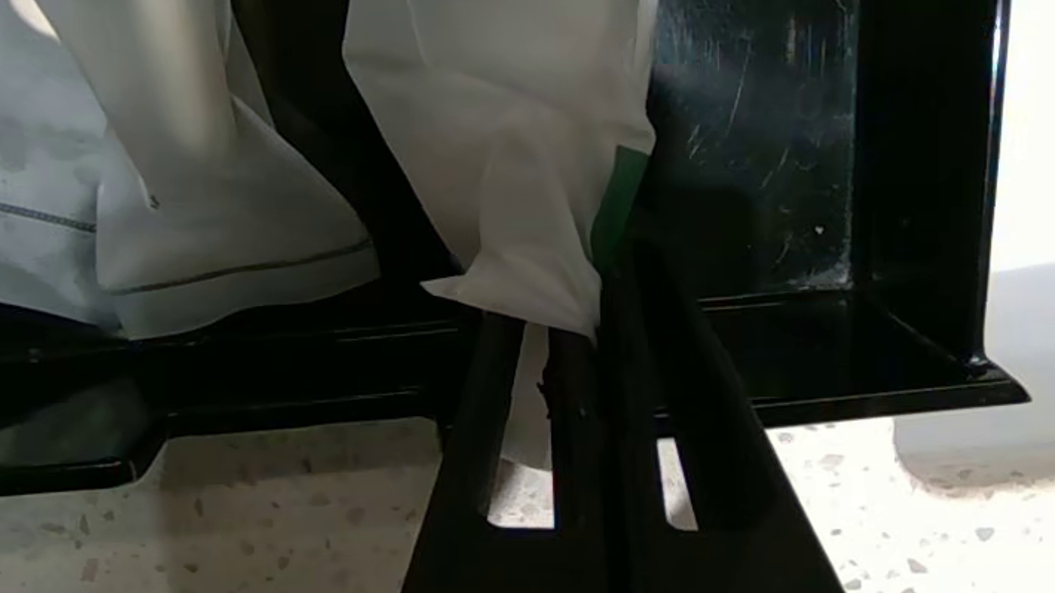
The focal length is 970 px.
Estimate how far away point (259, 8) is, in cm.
15.8
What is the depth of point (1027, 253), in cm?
31.7
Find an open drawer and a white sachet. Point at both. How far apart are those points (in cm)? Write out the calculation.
Open drawer: pixel (832, 28), depth ≈ 16.2 cm
White sachet: pixel (505, 58), depth ≈ 10.7 cm
Offset across the image ≈ 5.8 cm
Depth offset = 16.2 - 10.7 = 5.5 cm
Distance = √(offset across the image² + depth offset²) = √(5.8² + 5.5²) = 8.0 cm
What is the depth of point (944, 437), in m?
0.206
